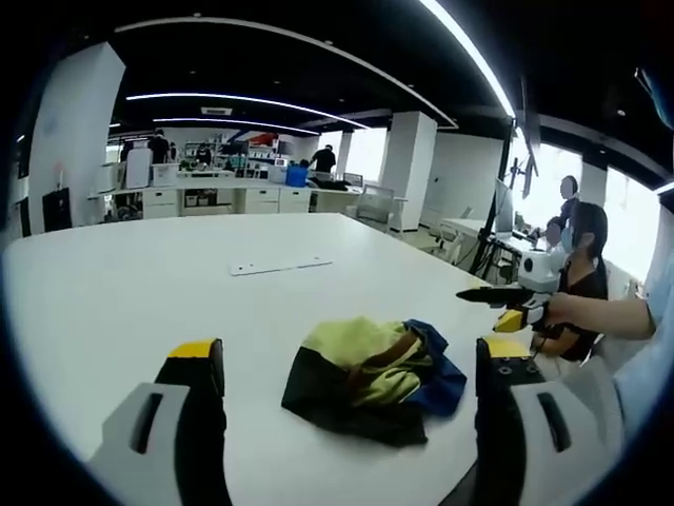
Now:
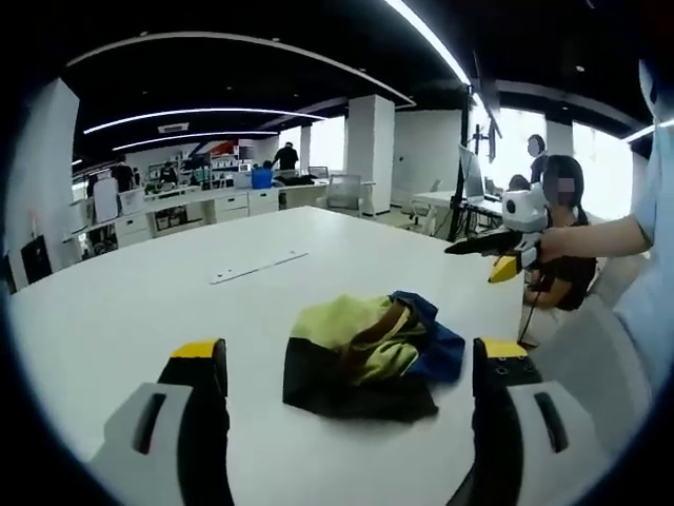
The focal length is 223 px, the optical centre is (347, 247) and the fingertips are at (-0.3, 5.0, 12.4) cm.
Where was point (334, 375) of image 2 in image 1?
[338, 392]
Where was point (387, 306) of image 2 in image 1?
[400, 332]
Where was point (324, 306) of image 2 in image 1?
[341, 323]
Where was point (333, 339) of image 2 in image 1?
[344, 358]
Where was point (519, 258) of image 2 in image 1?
[525, 315]
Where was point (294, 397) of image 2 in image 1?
[294, 405]
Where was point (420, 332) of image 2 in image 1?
[427, 364]
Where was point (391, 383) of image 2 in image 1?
[389, 408]
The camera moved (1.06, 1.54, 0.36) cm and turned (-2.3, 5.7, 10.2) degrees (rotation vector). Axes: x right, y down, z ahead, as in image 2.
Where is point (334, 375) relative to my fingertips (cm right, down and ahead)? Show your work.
Same point in image 1: (338, 392)
Lens distortion: too large to triangulate
Depth ≈ 21.3 cm
Right of the camera ≈ -1.4 cm
Down from the camera ≈ 13.9 cm
From the fingertips = (right, down, depth) - fingertips = (-1.4, 13.9, 21.3) - (-0.3, 5.0, 12.4) = (-1.1, 8.9, 8.9) cm
Between the fingers? no
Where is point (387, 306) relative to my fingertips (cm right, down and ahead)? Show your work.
Same point in image 1: (400, 332)
Lens distortion: small
With the camera's turn undone = (400, 332) rotated by (2.3, -5.7, -10.2) degrees = (389, 312)
Disparity in y = 312 - 306 = 6 px, too small to triangulate
Depth ≈ 33.3 cm
Right of the camera ≈ 6.2 cm
Down from the camera ≈ 9.1 cm
From the fingertips = (right, down, depth) - fingertips = (6.2, 9.1, 33.3) - (-0.3, 5.0, 12.4) = (6.5, 4.1, 20.9) cm
Between the fingers? no
